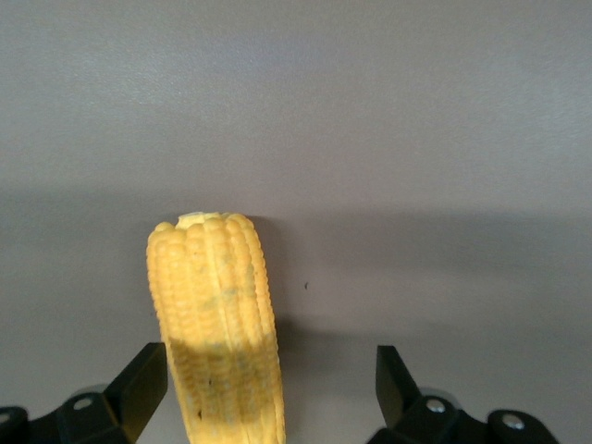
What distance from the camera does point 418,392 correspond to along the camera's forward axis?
11.5 cm

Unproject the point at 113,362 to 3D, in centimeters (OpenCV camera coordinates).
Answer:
(-10.4, 7.8, 19.9)

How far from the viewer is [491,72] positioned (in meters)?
0.16

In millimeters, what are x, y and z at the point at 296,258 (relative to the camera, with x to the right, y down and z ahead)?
(-1, 18, 184)

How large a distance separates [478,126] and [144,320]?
19.8cm

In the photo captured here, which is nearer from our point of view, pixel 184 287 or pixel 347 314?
pixel 184 287

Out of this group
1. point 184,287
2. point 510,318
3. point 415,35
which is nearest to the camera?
point 184,287

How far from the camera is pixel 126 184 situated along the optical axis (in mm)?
181

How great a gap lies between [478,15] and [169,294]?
18.2 centimetres

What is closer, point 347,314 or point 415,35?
point 415,35

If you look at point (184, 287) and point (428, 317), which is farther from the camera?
point (428, 317)

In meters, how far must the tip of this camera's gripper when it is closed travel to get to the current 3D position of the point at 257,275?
0.04

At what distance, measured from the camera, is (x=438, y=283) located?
0.602 ft

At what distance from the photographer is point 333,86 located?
0.17 metres

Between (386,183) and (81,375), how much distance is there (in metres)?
0.20

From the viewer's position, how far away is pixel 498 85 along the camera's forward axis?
16.5 cm

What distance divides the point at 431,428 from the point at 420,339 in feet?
0.32

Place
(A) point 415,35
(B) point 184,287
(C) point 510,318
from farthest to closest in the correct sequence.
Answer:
(C) point 510,318
(A) point 415,35
(B) point 184,287

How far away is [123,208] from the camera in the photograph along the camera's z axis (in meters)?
0.18

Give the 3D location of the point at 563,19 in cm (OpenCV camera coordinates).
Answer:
(11.9, -9.1, 15.9)

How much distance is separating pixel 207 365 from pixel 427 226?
12.1 cm

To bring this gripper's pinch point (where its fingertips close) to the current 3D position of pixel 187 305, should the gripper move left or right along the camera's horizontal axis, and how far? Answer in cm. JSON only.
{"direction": "left", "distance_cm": 3.4}

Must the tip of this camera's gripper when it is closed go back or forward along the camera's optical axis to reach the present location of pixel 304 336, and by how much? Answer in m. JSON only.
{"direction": "forward", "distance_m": 0.028}

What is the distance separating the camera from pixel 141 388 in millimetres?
125

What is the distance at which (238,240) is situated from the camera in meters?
0.15

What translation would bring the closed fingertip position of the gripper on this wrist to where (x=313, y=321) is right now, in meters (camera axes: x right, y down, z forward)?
(0.019, -0.008, 0.026)

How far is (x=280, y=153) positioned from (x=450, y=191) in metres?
0.09
